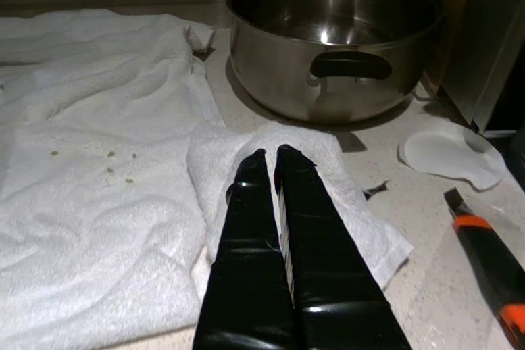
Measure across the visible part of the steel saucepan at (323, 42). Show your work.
Real span ≈ 21.8 cm
Endpoints: (231, 42), (429, 42)
Apparent span = 429 - 231 = 198 px
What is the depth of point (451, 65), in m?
0.52
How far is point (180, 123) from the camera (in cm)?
51.9
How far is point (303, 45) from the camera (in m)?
0.44
